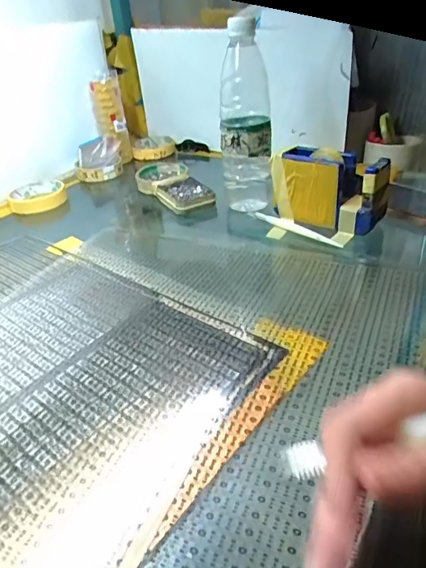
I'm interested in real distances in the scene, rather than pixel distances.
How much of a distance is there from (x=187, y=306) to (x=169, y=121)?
0.73 meters

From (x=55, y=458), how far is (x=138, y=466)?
2.25 inches

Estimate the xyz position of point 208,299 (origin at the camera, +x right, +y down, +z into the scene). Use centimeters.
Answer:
(-0.4, 1.5, 43.9)

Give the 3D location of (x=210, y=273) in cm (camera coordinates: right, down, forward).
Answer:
(-0.3, -1.2, 48.3)

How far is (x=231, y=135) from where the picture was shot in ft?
1.84

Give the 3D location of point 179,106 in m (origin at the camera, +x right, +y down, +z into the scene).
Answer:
(-0.072, -0.382, 0.976)

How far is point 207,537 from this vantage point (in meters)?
0.25

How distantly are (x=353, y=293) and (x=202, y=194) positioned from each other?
12.28 inches

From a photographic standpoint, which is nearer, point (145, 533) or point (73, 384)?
point (145, 533)

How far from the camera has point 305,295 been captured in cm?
43.2

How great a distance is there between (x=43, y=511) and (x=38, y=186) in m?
0.62

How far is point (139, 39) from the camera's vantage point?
912mm

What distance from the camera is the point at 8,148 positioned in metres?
0.93

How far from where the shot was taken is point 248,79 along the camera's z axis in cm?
55.4

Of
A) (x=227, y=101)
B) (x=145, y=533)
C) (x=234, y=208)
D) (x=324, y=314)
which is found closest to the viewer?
(x=145, y=533)

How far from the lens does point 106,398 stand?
33.8 cm

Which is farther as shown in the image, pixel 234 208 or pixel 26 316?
pixel 234 208

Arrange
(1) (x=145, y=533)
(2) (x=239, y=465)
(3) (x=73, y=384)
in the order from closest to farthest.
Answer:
(1) (x=145, y=533) → (2) (x=239, y=465) → (3) (x=73, y=384)

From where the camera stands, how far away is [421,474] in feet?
0.56

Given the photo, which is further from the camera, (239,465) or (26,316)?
(26,316)

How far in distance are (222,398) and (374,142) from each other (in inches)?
21.86

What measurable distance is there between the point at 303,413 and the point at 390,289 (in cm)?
17.6

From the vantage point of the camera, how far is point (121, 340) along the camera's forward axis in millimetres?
395
